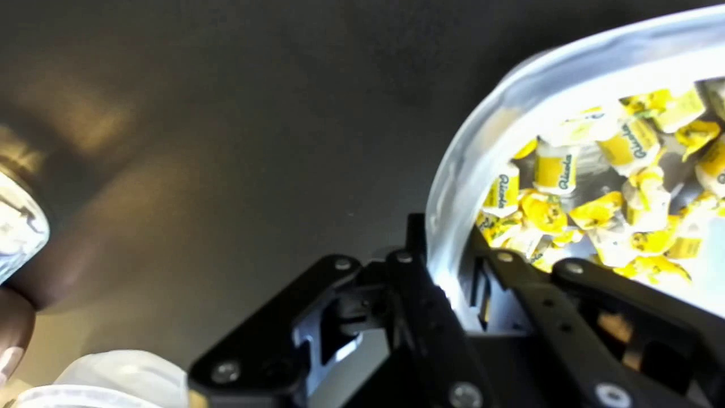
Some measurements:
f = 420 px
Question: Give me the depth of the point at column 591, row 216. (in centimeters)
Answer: Depth: 18.1 cm.

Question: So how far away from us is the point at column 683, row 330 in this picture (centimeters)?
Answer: Roughly 9.5 cm.

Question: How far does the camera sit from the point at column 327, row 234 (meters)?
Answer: 0.241 m or so.

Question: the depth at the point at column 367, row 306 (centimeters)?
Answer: Maybe 11.9 cm.

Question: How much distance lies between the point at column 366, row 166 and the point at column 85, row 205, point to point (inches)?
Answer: About 7.0 in apart.

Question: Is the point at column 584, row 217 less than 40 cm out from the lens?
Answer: yes

